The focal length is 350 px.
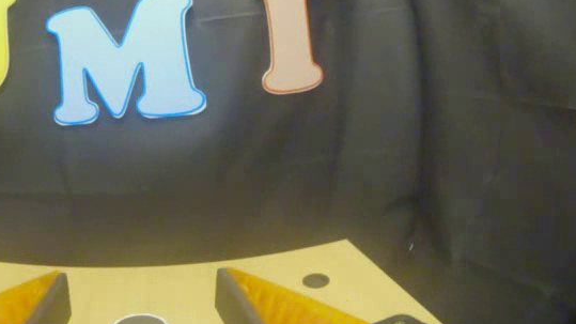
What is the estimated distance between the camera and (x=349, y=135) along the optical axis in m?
0.824

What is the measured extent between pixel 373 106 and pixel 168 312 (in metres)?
0.656

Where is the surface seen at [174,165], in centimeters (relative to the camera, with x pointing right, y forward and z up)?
(-23.3, 70.3, -0.7)

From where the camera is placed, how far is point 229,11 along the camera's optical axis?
690mm

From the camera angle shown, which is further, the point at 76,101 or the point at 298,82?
the point at 298,82

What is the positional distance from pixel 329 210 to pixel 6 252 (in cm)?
80.3

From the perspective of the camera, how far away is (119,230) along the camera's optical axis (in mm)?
699

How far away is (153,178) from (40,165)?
26.4 cm

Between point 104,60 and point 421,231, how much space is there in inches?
35.28

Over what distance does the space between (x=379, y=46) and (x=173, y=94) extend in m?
0.512

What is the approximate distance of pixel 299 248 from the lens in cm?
82.7

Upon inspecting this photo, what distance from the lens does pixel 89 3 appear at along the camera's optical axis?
603 mm

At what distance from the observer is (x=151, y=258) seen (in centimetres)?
73.0

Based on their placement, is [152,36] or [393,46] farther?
[393,46]

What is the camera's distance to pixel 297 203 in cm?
81.4

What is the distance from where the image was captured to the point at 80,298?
20.31 inches

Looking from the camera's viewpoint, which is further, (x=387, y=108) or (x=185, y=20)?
(x=387, y=108)

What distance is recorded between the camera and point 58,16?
58.6 cm

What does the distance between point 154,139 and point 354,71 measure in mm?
491

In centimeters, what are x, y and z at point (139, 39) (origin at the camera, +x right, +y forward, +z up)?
(-29.1, 64.2, 29.4)

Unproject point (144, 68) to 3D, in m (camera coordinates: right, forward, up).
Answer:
(-0.284, 0.655, 0.220)
